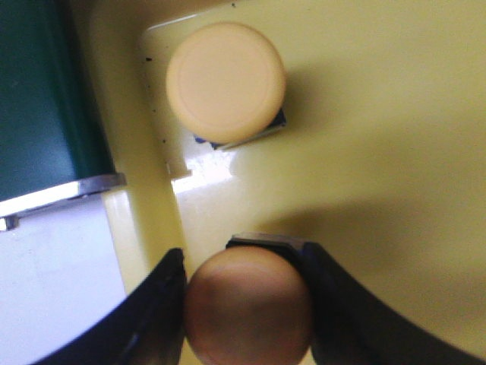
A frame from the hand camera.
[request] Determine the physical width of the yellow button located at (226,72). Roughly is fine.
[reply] It measures about 4 centimetres.
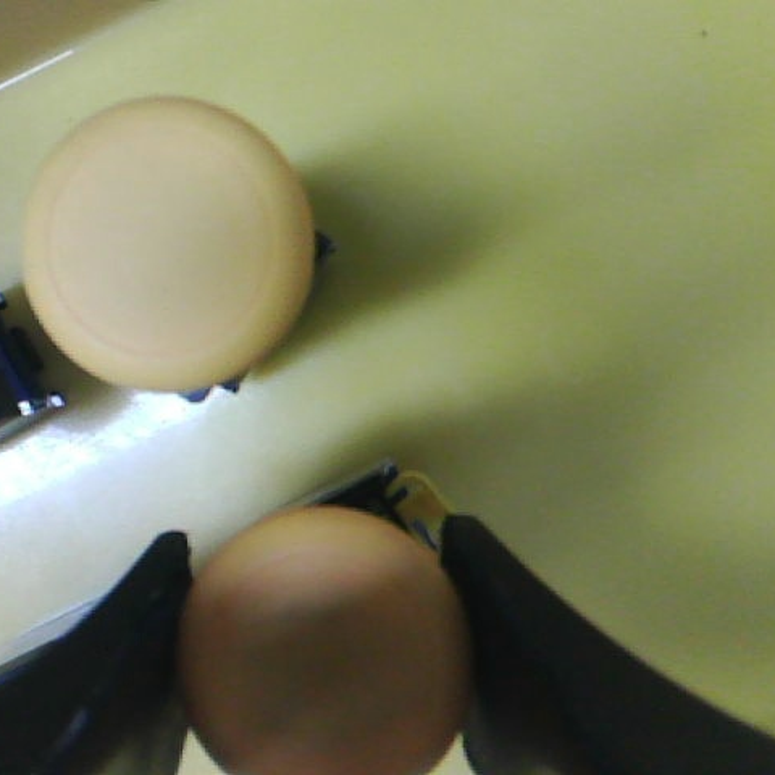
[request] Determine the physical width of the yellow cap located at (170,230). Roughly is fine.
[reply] It measures about 4 centimetres.
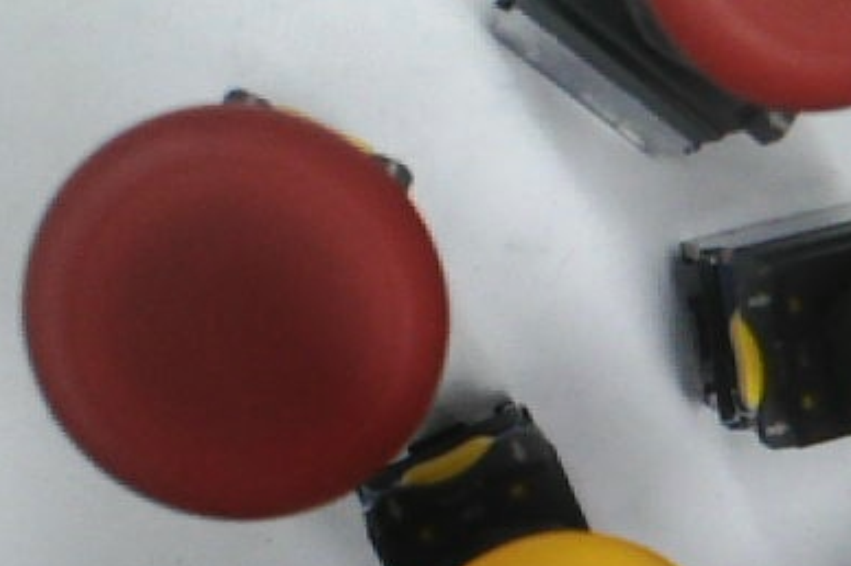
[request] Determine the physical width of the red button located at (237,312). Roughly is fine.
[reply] It measures about 4 centimetres.
